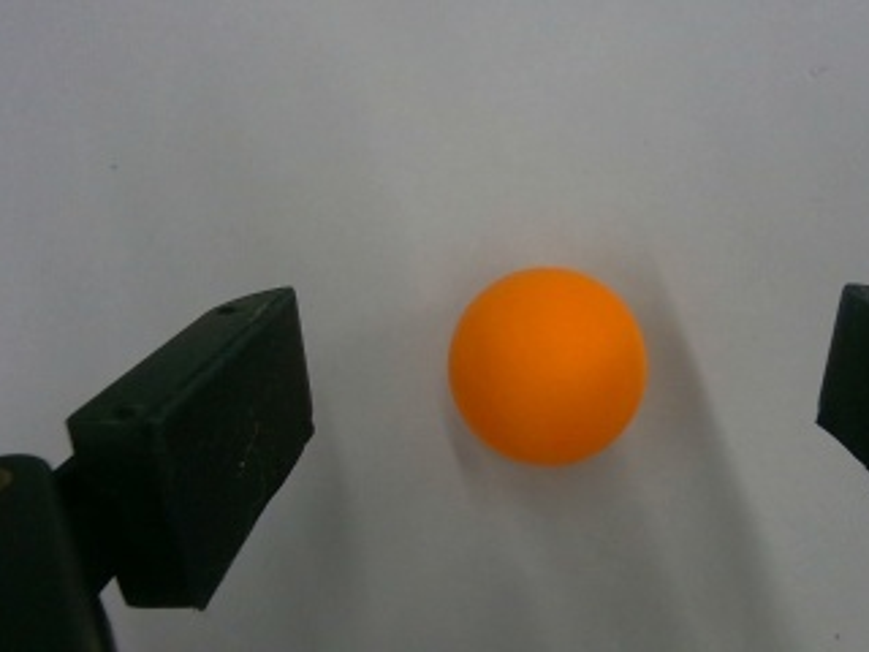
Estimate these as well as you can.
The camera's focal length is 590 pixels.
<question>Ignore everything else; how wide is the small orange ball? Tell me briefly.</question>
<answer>Close to 3.9 centimetres.</answer>
